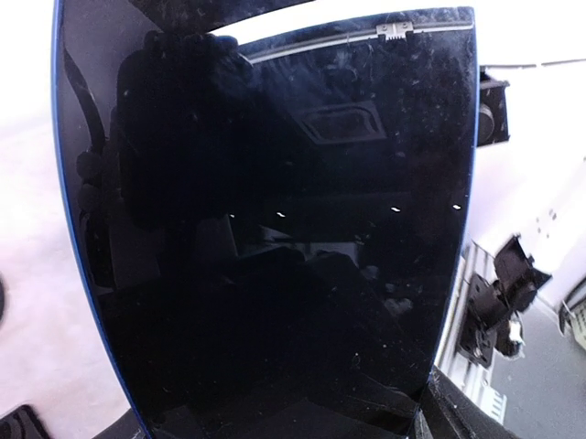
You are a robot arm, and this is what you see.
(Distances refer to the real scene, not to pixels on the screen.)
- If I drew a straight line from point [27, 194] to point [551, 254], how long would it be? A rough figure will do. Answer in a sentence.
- That's roughly 70 cm.
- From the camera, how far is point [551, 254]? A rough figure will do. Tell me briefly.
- Depth: 32 cm.
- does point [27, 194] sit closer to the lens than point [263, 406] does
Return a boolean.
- false
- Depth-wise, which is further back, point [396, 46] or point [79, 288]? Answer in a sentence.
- That would be point [79, 288].
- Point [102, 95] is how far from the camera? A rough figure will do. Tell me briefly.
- 4 cm, roughly.
